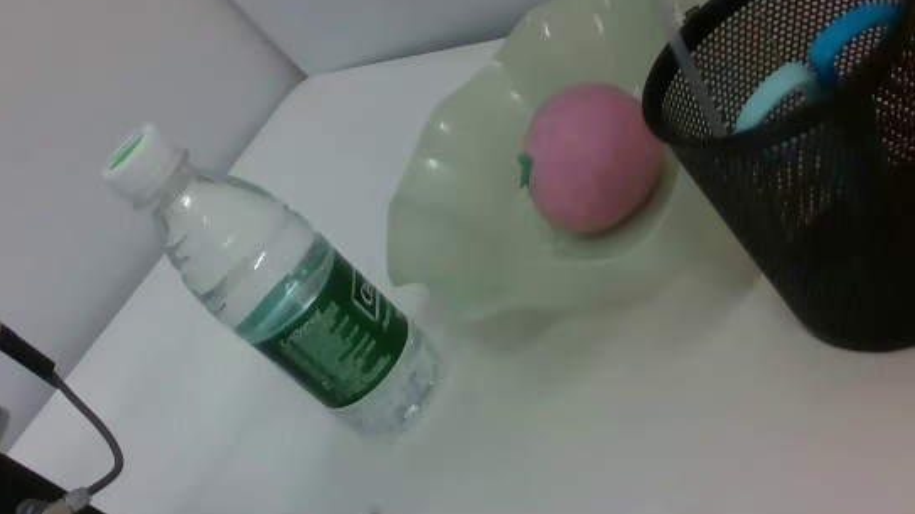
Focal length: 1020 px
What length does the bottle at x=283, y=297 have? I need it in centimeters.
That's around 17.9 cm.
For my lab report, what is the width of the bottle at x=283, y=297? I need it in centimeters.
I'd estimate 5.8 cm.
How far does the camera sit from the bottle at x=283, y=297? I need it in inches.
It's about 17.3 in away.
